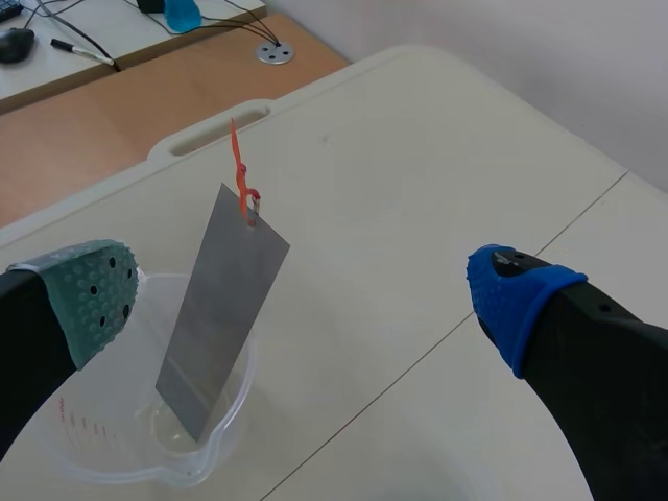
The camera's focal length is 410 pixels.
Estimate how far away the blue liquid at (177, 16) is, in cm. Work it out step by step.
Physical size ≈ 6.8 cm
Edge pixels: (165, 16), (200, 16)
Size in pixels = 200 - 165 = 35 px
Depth = focal length · physical size / size in pixels = 410 · 6.8 / 35 = 79.7 cm
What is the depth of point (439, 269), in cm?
30.7
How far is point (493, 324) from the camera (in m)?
0.101
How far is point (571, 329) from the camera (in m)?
0.079
